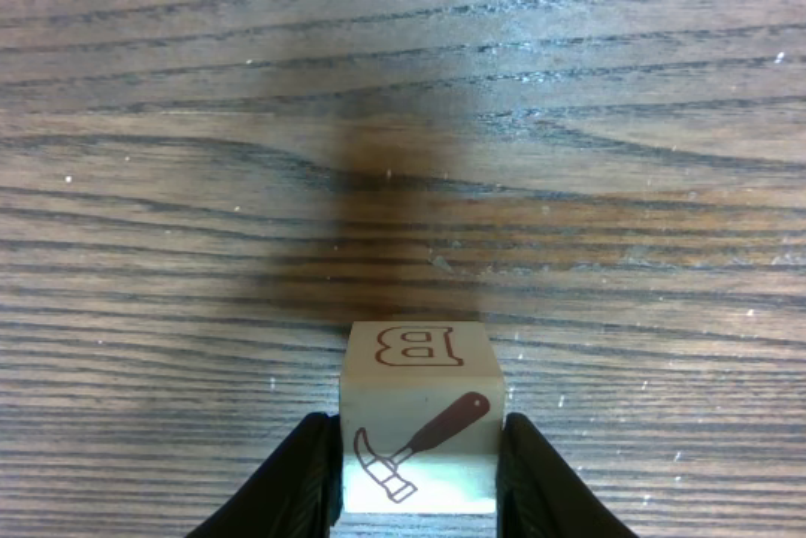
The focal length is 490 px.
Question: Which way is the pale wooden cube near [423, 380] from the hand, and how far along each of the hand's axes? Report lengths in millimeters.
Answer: 4 mm to the right, 17 mm up, 2 mm back

